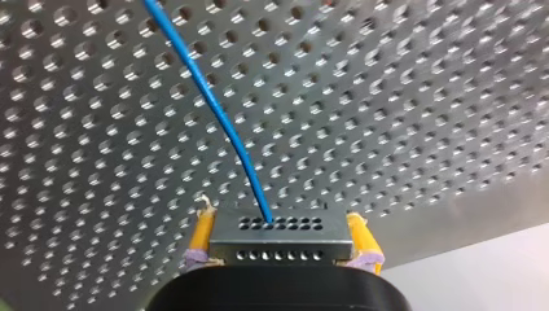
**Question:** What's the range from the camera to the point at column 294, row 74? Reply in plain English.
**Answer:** The distance between the lens and the point at column 294, row 74 is 244 millimetres.

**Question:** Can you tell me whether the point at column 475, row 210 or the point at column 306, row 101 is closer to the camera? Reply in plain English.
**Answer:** When the point at column 475, row 210 and the point at column 306, row 101 are compared by distance to the camera, the closer is the point at column 306, row 101.

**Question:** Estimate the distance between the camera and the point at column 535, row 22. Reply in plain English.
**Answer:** Seen from the camera, the point at column 535, row 22 lies at a depth of 239 millimetres.

